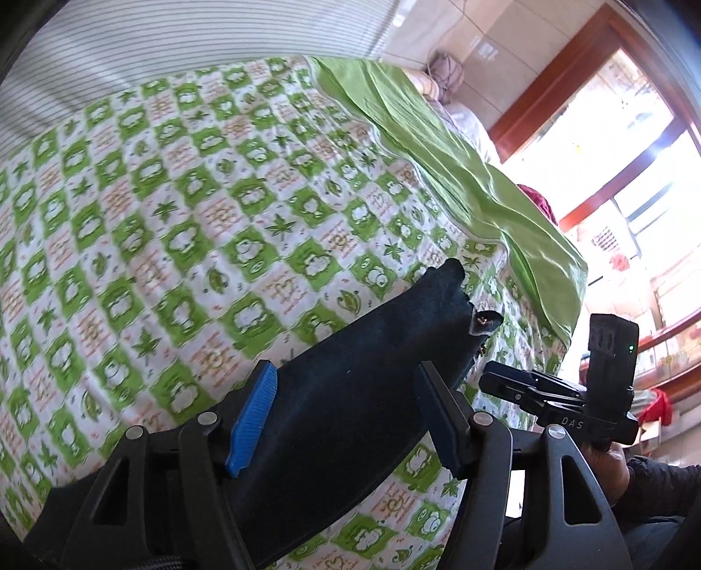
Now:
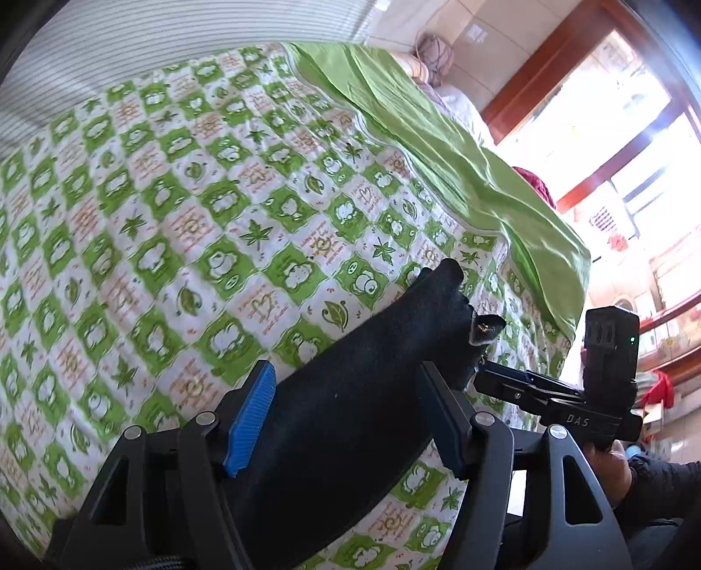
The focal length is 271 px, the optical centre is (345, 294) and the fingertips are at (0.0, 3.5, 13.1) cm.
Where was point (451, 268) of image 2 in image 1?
[454, 267]
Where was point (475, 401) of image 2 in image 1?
[475, 394]
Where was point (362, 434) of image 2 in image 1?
[370, 411]
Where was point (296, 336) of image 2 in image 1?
[314, 318]
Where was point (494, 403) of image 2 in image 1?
[493, 397]
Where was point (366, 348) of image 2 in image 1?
[377, 330]
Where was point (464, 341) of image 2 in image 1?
[464, 332]
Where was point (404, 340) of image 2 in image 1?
[411, 326]
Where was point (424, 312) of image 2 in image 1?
[428, 304]
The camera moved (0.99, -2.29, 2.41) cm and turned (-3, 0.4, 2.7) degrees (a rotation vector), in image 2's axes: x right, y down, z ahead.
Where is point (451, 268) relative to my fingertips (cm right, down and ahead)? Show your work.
In image 1: (454, 267)
Lens distortion: small
Corrected for the turn = (454, 267) rotated by (3, -0.4, -2.7) degrees = (451, 248)
Parallax in y = 248 − 268 = -20 px
Pixels from centre = 248 − 294 = -46 px
Depth = (focal length × move down − pixels from centre × move ahead) ÷ parallax = (271 × (-2.29) − (-46) × 2.41) ÷ (-20) = (-620.59 − (-110.86)) ÷ (-20) = -509.73 ÷ (-20) = 25.5 cm
Right of the camera ≈ 10.6 cm
Down from the camera ≈ -2.6 cm
Offset = (right, down, depth) − fingertips = (10.6, -2.6, 25.5) − (0.0, 3.5, 13.1) = (10.6, -6.1, 12.4) cm
Would closing now pinch that exact spot? no
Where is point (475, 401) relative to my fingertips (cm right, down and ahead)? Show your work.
In image 1: (475, 394)
Lens distortion: too large to triangulate
Estimated depth ≈ 23.2 cm
Right of the camera ≈ 12.9 cm
Down from the camera ≈ 10.7 cm
Offset = (right, down, depth) − fingertips = (12.9, 10.7, 23.2) − (0.0, 3.5, 13.1) = (12.9, 7.2, 10.1) cm
Would closing now pinch that exact spot? no
